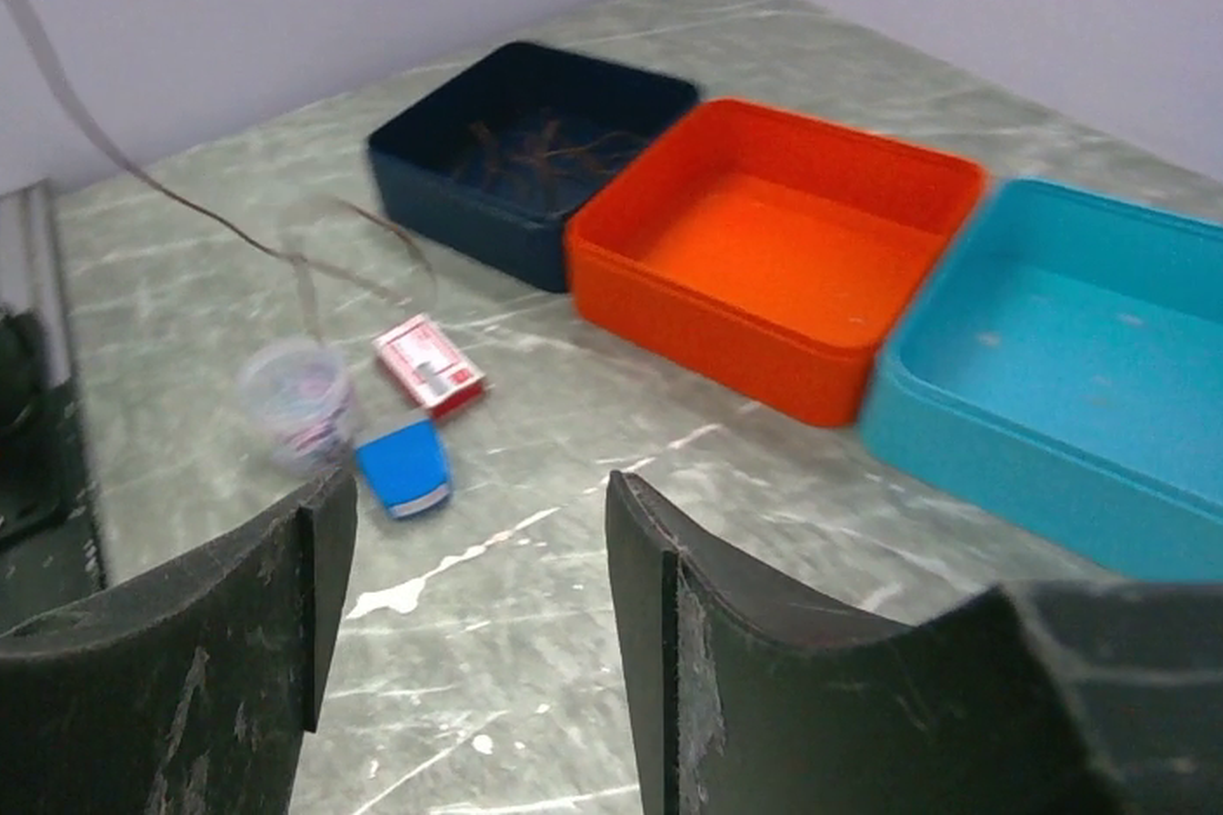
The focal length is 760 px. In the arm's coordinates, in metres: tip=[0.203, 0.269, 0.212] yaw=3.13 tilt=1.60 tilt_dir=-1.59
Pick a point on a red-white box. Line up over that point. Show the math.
Red-white box: at (426, 362)
Going straight down, the gripper lands at: (546, 783)
Gap right in the image ≈ -0.063 m
Gap up in the image ≈ 0.223 m
Image right, in the arm's axes = (cos(yaw), sin(yaw)) = (cos(3.13), sin(3.13)) = (-1.000, 0.012)
Image up, in the arm's axes = (-sin(yaw), cos(yaw)) = (-0.012, -1.000)
Move = gap right × image right + gap up × image up = -0.063 × (-1.000, 0.012) + 0.223 × (-0.012, -1.000) = (0.060, -0.224) m
New position = tip + move = (0.203, 0.269) + (0.060, -0.224) = (0.263, 0.045) m
Distance to move = √(0.060² + (-0.224)²) = 0.232 m
Already lined up (within 0.02 m)? 0.232 ≥ 0.02, so no
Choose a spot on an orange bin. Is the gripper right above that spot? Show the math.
Orange bin: at (758, 242)
Going straight down, the gripper lands at: (546, 783)
Gap right in the image ≈ 0.150 m
Gap up in the image ≈ 0.322 m
Image right, in the arm's axes = (cos(yaw), sin(yaw)) = (cos(3.13), sin(3.13)) = (-1.000, 0.012)
Image up, in the arm's axes = (-sin(yaw), cos(yaw)) = (-0.012, -1.000)
Move = gap right × image right + gap up × image up = 0.150 × (-1.000, 0.012) + 0.322 × (-0.012, -1.000) = (-0.154, -0.320) m
New position = tip + move = (0.203, 0.269) + (-0.154, -0.320) = (0.049, -0.051) m
Distance to move = √((-0.154)² + (-0.320)²) = 0.355 m
Lined up (within 0.02 m)? 0.355 ≥ 0.02, so no
